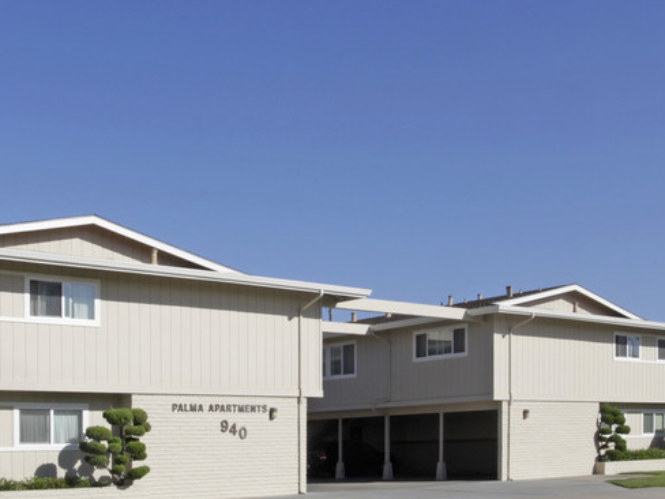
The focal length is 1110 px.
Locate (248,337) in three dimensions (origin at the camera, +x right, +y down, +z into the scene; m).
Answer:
(-2.08, 2.19, 27.47)

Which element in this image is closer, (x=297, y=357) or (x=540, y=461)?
(x=297, y=357)

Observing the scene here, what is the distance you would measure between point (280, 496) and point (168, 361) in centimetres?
439

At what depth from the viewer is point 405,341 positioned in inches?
1496

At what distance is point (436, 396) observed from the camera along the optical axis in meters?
36.5

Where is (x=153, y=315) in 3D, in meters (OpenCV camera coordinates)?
(-4.17, 1.55, 25.57)

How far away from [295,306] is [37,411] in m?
7.68

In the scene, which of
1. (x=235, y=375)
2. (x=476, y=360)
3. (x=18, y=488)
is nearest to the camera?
(x=18, y=488)

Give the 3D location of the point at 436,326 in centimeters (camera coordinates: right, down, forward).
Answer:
(334, 252, 3674)

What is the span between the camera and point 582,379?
1478 inches

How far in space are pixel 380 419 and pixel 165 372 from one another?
19.0 metres

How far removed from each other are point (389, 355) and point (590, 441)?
707cm

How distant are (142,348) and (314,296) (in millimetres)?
5358

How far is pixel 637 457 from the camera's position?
38.6 metres

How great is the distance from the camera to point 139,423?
80.1 feet

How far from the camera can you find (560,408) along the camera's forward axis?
36.7m

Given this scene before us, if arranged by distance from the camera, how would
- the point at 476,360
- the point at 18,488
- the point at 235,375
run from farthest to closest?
the point at 476,360
the point at 235,375
the point at 18,488

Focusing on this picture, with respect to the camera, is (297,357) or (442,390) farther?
(442,390)

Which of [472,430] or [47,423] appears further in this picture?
[472,430]

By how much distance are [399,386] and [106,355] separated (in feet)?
51.0

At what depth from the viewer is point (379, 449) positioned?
4323cm

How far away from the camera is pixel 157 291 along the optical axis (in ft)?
84.3

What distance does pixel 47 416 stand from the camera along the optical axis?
2389 centimetres
